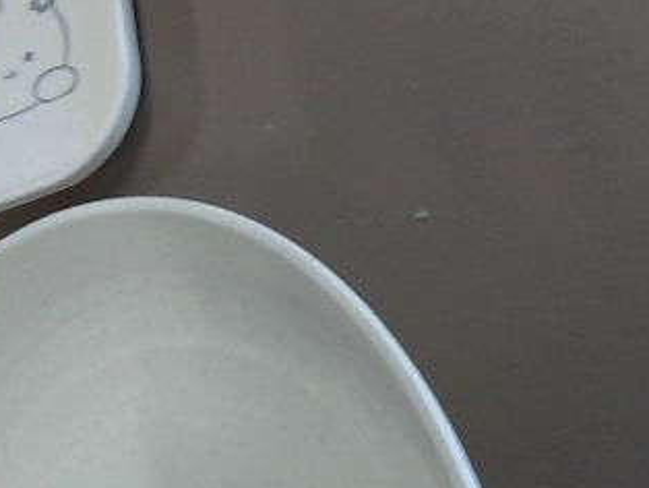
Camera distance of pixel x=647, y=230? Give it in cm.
23.8 cm
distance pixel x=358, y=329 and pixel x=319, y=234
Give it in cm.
10.3 cm
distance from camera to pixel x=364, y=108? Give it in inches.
11.1 in
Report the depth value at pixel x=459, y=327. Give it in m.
0.257 m
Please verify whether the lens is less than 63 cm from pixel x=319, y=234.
yes
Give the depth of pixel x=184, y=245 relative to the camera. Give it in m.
0.195 m
